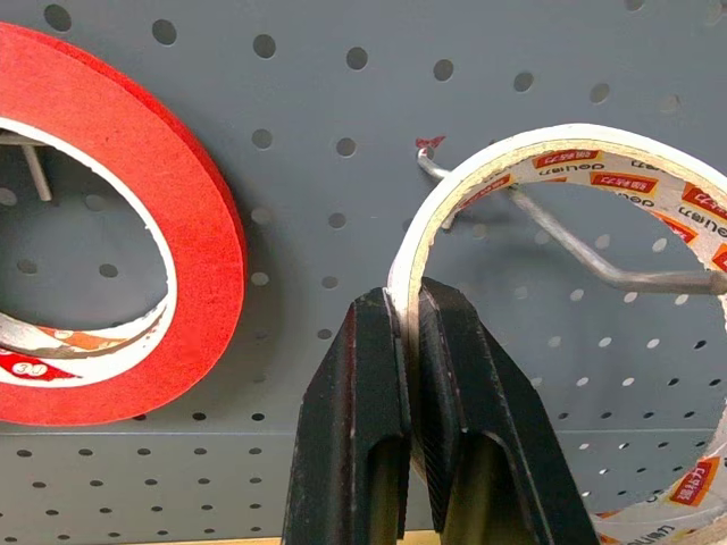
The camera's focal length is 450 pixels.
Which is nearer to the camera, would you say: the tape at (546, 159) or the surface at (261, 244)? Should be the tape at (546, 159).
Compute the depth of the surface at (248, 279) in camera coordinates. Estimated at 14.9 centimeters.
Estimate how far from the lens the surface at (144, 429) is. Depth: 18.9 centimeters.
If I drew a straight line from the surface at (485, 342) to the surface at (144, 429), how long would it be? Straight line: 17.0 centimeters.
The surface at (374, 175) is how far from the camera? Approximately 13.8 centimeters.
